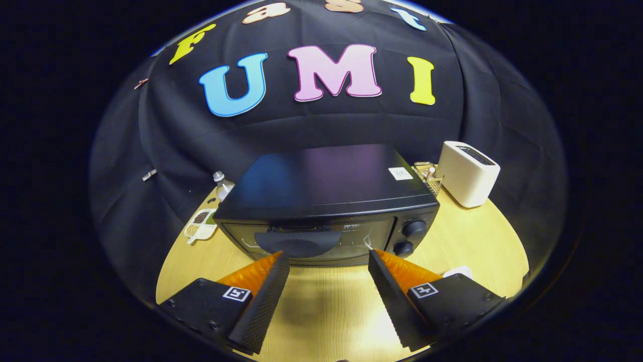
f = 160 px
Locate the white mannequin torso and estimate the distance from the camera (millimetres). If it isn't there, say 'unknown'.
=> unknown
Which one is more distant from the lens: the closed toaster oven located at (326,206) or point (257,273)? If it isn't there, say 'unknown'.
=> the closed toaster oven located at (326,206)
